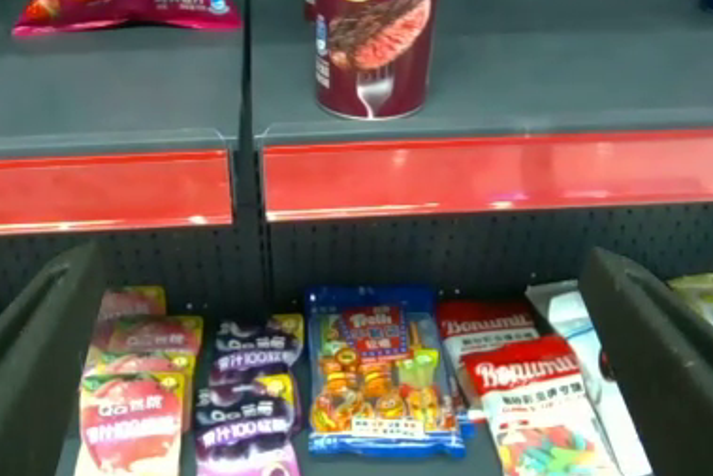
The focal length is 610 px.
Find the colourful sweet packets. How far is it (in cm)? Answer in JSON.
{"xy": [386, 369], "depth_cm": 69.0}
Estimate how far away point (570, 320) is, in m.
0.710
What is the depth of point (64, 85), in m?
0.384
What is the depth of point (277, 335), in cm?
74.0
